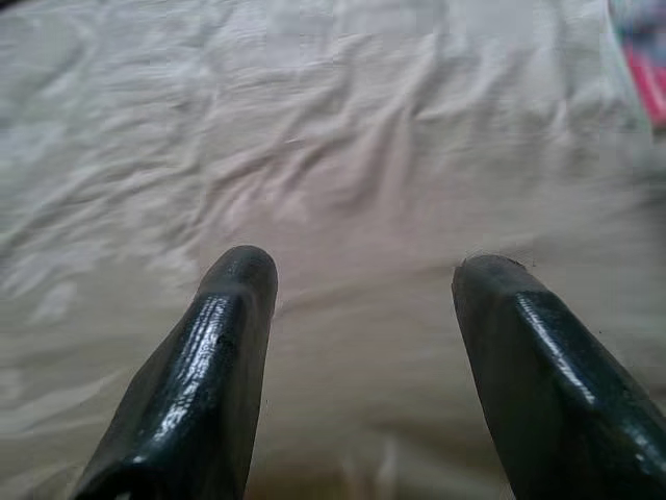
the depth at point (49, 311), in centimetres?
28.3 cm
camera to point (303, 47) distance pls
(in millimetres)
471 mm
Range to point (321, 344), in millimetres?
260 mm
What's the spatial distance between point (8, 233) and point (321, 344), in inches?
10.3 in
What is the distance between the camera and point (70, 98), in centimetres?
43.2 cm
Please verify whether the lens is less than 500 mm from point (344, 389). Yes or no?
yes
